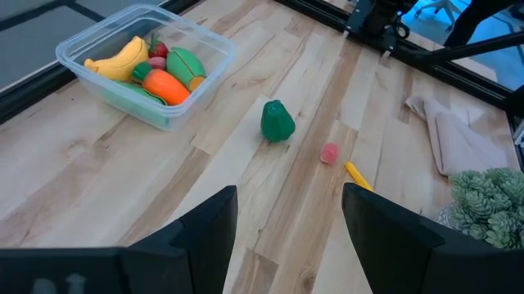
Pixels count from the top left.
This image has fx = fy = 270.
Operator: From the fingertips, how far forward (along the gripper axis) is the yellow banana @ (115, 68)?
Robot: around 27.1 cm
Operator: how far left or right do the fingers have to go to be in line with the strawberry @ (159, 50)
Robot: left: 17.2 cm
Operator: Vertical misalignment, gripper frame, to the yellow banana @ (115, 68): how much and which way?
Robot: up: 3.8 cm
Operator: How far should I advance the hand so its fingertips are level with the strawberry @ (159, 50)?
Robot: around 33.5 cm
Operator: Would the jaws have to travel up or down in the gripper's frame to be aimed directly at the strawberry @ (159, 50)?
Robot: up
